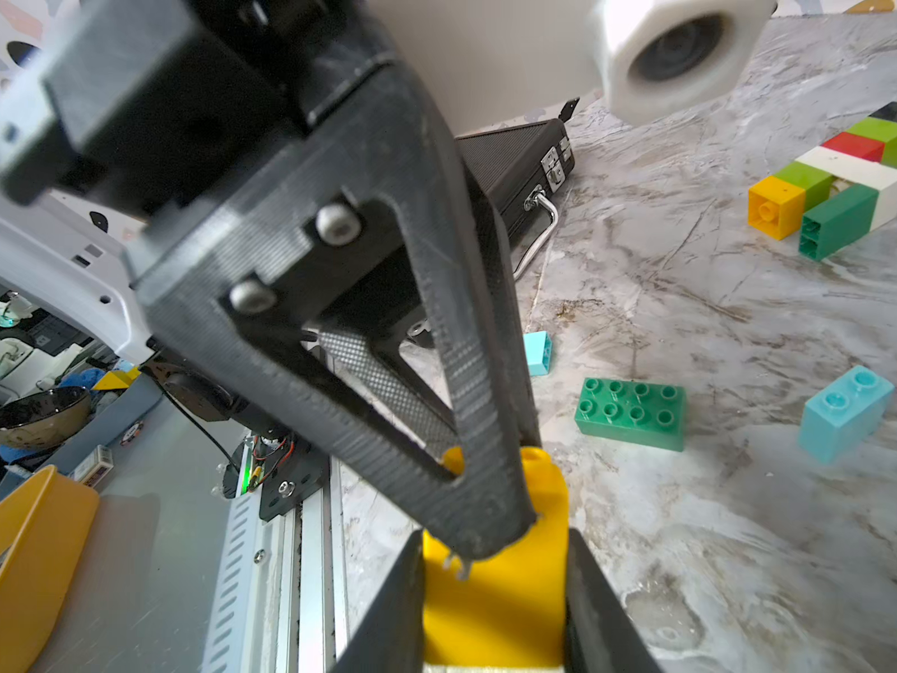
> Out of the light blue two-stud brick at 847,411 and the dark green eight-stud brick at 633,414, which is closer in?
the light blue two-stud brick
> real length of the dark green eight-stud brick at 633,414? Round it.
6 cm
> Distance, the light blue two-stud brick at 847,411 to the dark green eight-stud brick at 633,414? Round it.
10 cm
